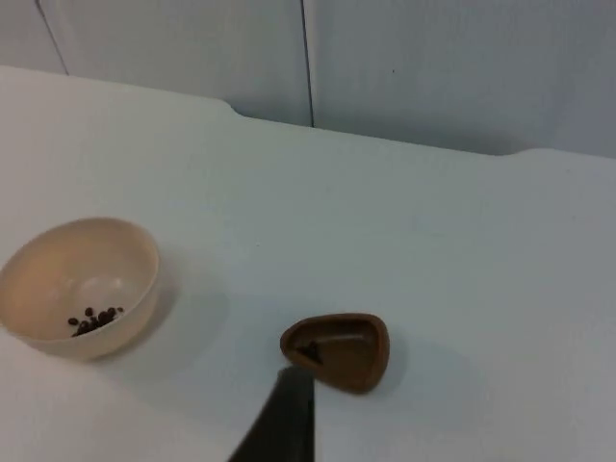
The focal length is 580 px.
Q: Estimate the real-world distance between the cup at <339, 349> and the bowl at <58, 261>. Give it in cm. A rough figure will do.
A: 29 cm
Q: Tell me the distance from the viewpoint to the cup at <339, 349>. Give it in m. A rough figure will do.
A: 0.52 m
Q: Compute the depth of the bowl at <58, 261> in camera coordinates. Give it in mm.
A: 574 mm
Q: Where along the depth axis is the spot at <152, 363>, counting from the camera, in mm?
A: 534 mm
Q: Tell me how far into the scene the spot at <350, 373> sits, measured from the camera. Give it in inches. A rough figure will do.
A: 20 in
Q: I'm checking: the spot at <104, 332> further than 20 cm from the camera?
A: Yes
